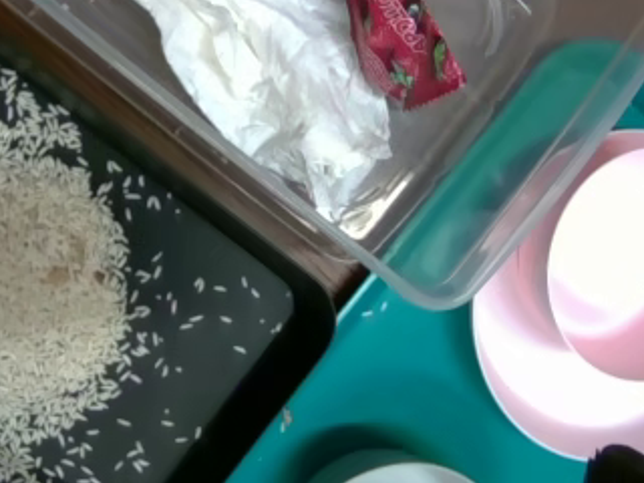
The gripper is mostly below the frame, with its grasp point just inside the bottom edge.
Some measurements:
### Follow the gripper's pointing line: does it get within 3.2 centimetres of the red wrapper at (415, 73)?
no

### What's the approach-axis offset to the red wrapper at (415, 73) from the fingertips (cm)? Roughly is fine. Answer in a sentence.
To be level with the red wrapper at (415, 73), the gripper must still advance 22 centimetres.

